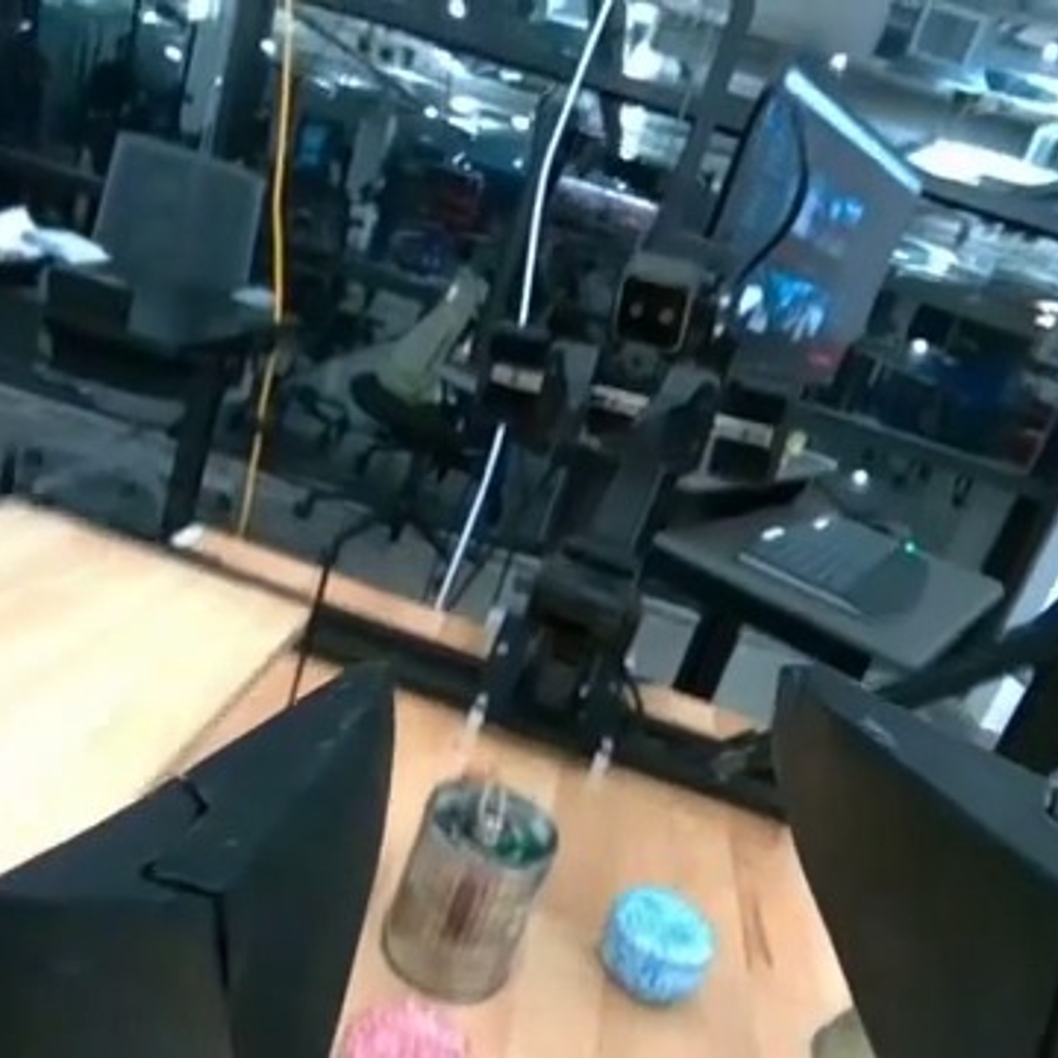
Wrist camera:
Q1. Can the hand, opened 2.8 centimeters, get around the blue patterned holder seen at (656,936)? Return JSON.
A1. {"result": false}

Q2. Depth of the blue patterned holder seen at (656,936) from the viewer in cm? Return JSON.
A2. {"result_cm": 54.4}

